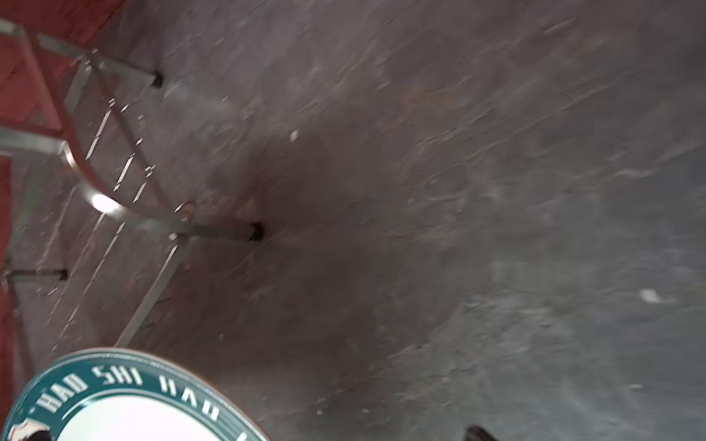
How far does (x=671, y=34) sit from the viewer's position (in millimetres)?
239

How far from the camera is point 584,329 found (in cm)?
24.4

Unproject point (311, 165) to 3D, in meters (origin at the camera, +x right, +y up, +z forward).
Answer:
(-0.035, 0.041, 0.332)

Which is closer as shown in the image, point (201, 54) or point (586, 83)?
point (586, 83)

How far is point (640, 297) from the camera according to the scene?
23.5 centimetres

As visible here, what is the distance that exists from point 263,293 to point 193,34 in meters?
0.270

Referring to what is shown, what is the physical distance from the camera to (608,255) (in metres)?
0.243

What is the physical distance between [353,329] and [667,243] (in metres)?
0.169

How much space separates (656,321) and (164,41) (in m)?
0.473

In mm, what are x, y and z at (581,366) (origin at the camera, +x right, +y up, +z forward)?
(108, -68, 243)

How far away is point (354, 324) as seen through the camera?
0.304m

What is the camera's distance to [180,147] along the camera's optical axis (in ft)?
1.368

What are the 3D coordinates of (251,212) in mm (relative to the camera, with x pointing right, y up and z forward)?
(-91, 6, 359)

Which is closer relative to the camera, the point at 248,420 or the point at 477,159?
the point at 248,420

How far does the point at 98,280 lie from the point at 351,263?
14.47 inches

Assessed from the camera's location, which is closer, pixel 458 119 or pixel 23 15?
pixel 458 119

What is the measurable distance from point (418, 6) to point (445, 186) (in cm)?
11.7

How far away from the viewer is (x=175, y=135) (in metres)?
0.423

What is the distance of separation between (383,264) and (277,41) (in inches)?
8.00

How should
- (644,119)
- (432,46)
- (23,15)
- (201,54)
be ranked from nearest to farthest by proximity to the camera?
(644,119)
(432,46)
(201,54)
(23,15)

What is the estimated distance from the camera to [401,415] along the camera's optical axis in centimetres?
28.3

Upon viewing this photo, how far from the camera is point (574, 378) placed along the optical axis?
0.244 meters

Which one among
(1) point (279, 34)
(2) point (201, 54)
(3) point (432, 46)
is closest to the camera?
(3) point (432, 46)
